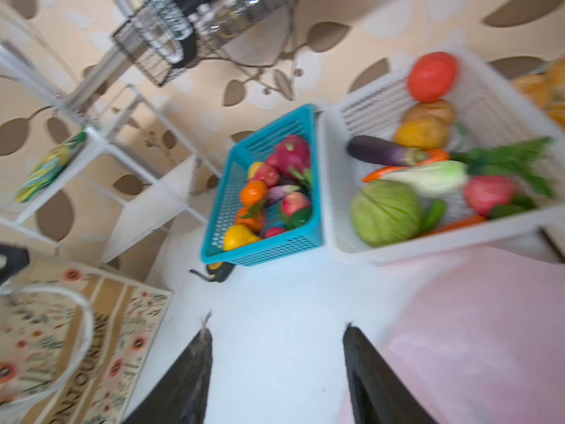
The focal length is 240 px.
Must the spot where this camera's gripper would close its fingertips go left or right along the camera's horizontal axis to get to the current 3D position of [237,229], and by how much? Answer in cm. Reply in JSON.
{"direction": "left", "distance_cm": 8.8}

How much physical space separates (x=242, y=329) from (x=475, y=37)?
2.130 feet

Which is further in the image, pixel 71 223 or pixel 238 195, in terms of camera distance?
pixel 71 223

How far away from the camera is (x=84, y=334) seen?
0.463 meters

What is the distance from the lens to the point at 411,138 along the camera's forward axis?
0.397 metres

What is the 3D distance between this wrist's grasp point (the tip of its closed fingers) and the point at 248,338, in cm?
37.9

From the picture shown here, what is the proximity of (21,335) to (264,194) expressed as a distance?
0.463 metres

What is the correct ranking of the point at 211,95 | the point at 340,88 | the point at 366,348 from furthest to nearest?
the point at 211,95, the point at 340,88, the point at 366,348

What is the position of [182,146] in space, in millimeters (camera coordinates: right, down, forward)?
(-316, -196, 744)

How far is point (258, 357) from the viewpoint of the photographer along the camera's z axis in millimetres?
401

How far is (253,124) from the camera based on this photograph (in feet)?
2.087

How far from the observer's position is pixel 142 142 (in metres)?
0.762

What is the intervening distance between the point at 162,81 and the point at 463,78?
0.500m

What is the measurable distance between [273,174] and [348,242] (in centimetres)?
27.4

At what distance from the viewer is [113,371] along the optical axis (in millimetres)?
499

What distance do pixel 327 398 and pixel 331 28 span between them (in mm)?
572

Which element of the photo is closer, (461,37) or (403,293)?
(403,293)

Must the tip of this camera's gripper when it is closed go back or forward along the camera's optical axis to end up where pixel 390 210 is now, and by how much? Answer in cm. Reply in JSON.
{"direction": "forward", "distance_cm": 22.4}

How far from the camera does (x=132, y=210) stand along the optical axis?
64.7 cm

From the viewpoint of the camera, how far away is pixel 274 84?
54.4cm

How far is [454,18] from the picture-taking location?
40.6cm

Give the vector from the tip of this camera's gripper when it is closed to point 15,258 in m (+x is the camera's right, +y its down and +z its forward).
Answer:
(-0.222, -0.012, 0.101)

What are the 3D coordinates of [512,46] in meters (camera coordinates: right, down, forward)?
(0.407, -0.276, 0.420)

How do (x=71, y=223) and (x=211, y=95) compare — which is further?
(x=71, y=223)

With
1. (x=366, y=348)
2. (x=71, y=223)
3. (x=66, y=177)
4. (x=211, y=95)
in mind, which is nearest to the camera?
(x=366, y=348)

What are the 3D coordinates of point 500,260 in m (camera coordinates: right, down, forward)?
(0.216, 0.044, 0.239)

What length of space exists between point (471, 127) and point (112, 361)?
78.4cm
